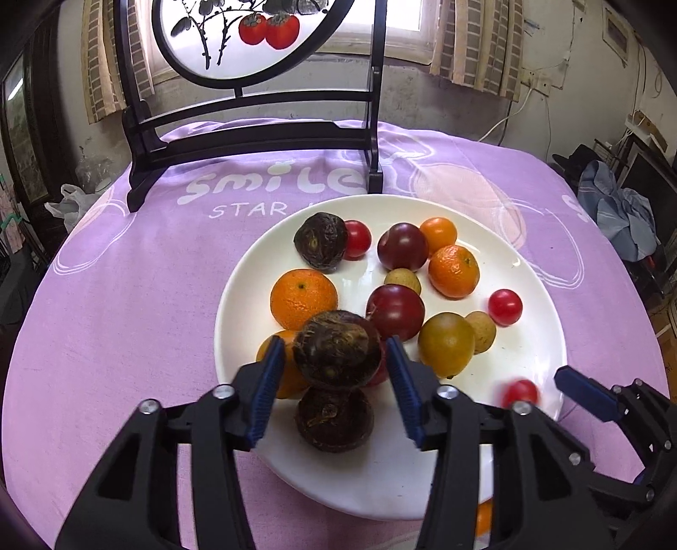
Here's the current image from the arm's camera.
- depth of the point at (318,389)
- 0.130 m.
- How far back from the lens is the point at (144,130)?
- 0.260 m.
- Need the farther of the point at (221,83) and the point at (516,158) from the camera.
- The point at (516,158).
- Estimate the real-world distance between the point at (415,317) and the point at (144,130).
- 0.423 m.
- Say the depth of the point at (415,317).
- 0.153 m.
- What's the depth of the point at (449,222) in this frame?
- 0.211 m.
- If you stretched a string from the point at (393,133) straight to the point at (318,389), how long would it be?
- 0.421 m.
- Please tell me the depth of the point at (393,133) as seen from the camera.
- 0.392 m.
